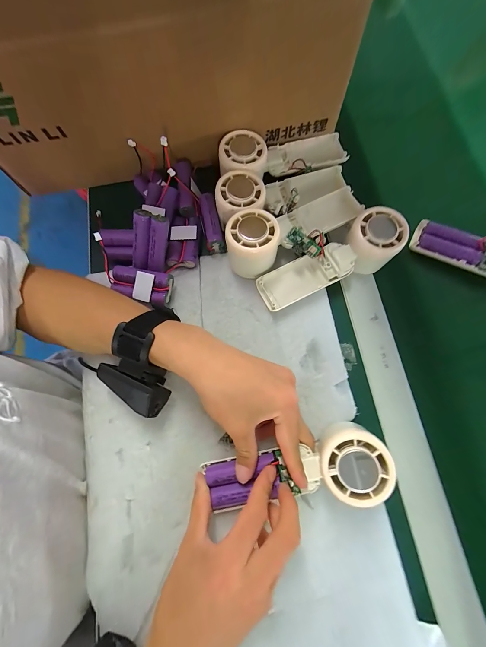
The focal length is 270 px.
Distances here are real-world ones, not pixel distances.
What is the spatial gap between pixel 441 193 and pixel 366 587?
55.0 cm

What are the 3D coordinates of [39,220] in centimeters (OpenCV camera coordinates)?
(-103.6, -52.5, 137.3)

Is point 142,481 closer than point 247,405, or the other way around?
point 247,405

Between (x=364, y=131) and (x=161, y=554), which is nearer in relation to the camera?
(x=161, y=554)

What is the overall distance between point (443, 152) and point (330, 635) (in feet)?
1.999

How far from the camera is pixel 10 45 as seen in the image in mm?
201

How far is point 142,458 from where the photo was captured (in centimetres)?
26.2

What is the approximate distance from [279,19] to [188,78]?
0.091 meters

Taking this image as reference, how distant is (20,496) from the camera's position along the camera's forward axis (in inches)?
7.53

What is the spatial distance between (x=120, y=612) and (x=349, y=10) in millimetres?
552

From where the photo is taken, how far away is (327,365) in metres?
0.290

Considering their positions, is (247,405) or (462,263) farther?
(462,263)

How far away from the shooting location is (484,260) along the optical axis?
0.308 meters

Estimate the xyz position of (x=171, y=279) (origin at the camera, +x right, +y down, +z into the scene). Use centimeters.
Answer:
(-7.8, -4.9, 29.5)

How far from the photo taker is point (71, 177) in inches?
13.28

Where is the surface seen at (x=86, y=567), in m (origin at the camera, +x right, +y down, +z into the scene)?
(-0.138, 0.215, 0.237)

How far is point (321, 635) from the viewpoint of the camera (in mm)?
226

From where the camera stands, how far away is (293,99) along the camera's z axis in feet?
0.979

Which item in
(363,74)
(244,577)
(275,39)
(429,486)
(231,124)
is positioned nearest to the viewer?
(244,577)

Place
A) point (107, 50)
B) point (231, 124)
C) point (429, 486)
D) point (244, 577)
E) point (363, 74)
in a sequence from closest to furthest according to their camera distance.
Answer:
point (244, 577) < point (107, 50) < point (429, 486) < point (231, 124) < point (363, 74)

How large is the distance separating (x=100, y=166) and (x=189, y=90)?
5.49 inches

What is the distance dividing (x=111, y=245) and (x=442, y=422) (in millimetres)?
528

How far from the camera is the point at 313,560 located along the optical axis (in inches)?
9.69
